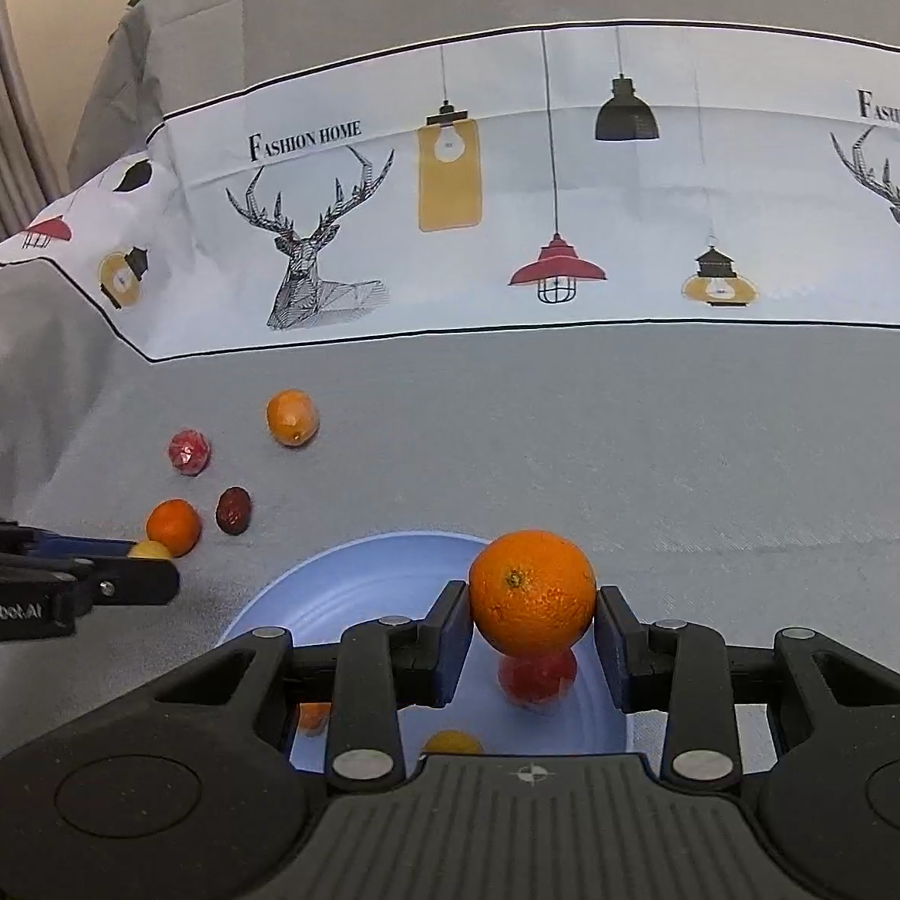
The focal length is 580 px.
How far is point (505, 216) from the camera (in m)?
0.485
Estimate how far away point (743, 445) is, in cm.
33.0
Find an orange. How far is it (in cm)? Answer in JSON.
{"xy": [531, 589], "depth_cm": 13.9}
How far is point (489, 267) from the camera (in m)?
0.483
